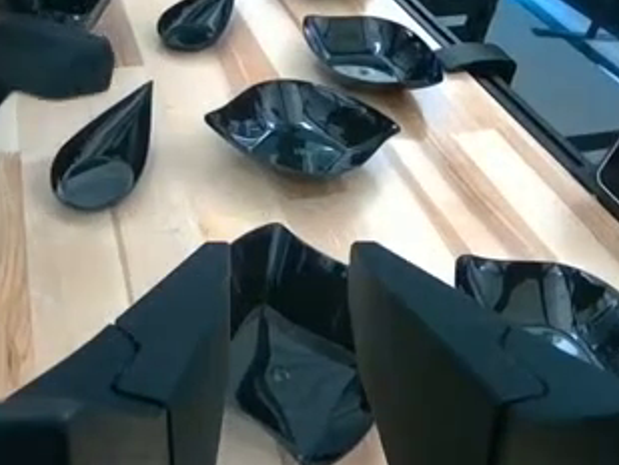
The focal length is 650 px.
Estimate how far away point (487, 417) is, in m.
0.061
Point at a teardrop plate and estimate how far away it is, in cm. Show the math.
Location: (101, 145)
Opposite edges: (56, 198), (151, 127)
Span in the image = sqrt((151 - 56)^2 + (198 - 127)^2) = 119 px
Actual span: about 6.5 cm
Distance = focal length * actual span / span in the image = 650 * 6.5 / 119 = 35.5 cm
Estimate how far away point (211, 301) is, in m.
0.082
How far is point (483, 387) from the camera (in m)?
0.062
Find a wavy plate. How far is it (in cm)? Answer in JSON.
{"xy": [291, 367], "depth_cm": 27.1}
